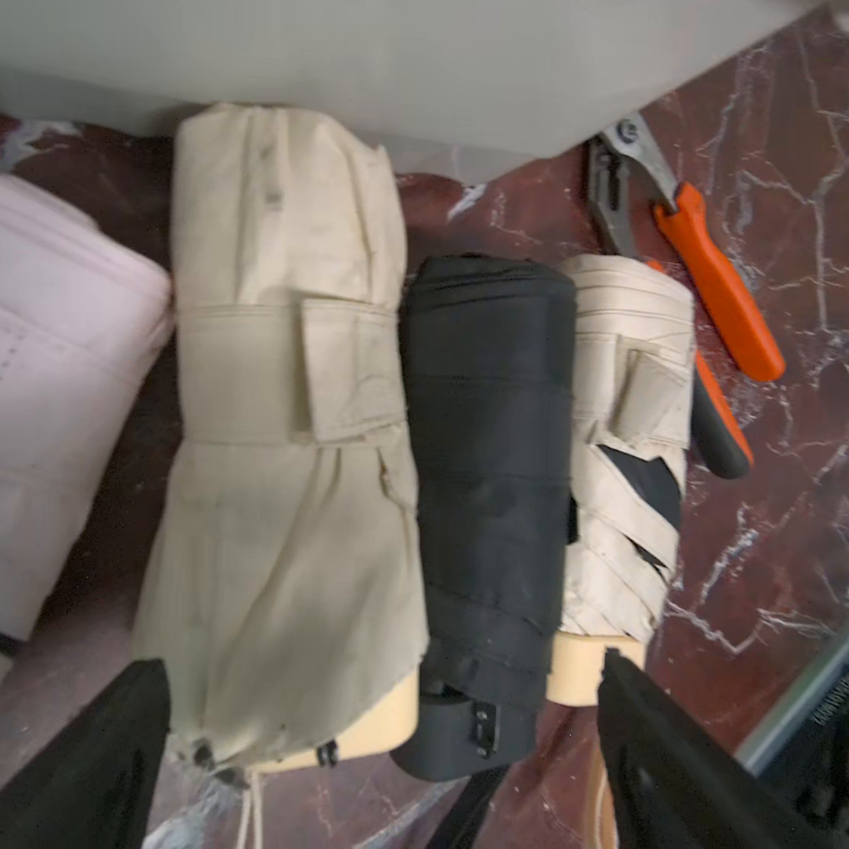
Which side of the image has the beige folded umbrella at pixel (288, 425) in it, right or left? left
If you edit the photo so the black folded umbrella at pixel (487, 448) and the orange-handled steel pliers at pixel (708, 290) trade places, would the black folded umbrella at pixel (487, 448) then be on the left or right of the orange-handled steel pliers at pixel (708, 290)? right
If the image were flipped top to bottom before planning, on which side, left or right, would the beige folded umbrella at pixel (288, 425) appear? left
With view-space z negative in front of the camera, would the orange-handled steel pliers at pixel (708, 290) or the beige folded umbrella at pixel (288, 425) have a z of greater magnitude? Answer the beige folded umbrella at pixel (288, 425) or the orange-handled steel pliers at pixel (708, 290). the orange-handled steel pliers
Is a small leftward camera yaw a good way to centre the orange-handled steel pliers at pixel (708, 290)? no
